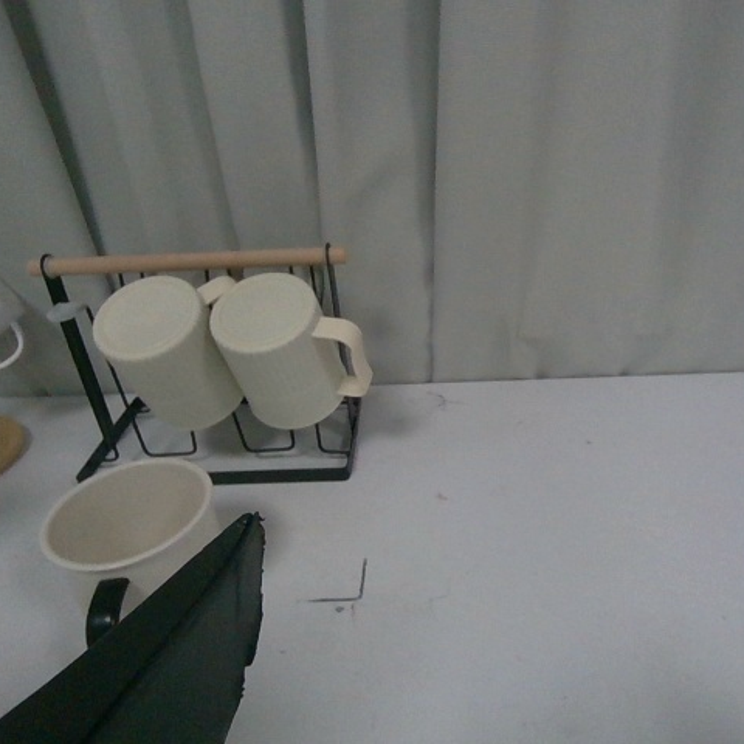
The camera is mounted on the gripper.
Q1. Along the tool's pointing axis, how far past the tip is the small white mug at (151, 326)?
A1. approx. 30.1 cm

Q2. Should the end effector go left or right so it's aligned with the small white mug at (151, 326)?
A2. left

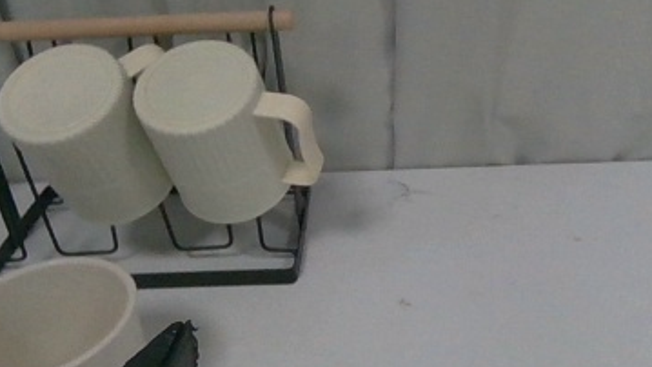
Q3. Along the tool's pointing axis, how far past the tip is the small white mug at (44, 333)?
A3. approx. 23.2 cm

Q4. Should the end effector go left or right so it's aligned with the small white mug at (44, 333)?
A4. left

